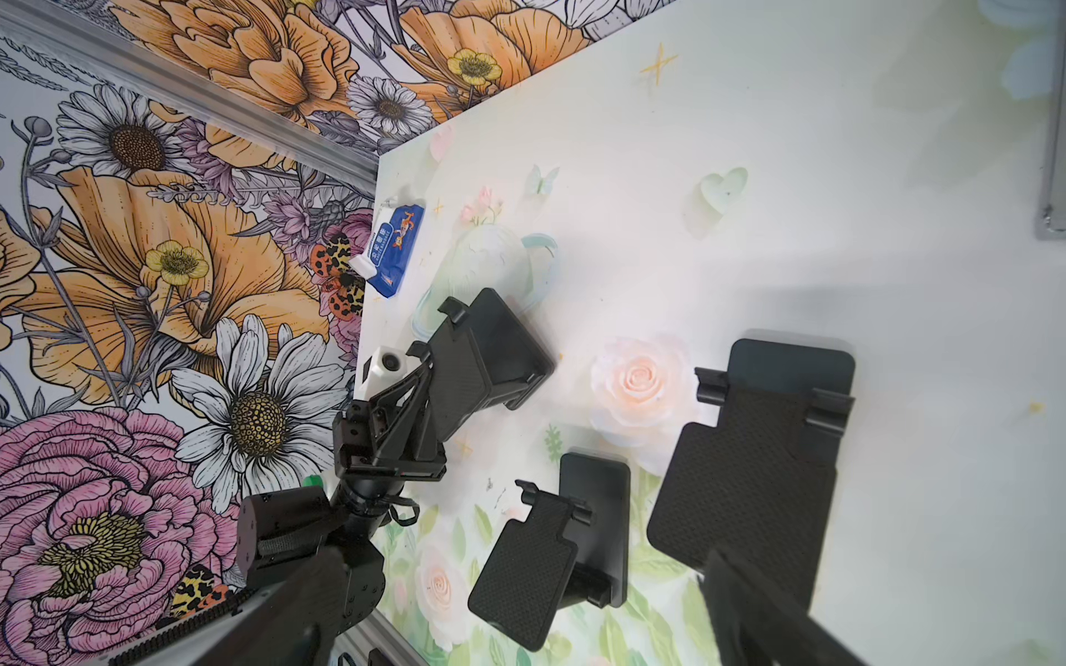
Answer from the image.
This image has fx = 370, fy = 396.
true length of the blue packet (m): 0.135
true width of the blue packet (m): 0.066
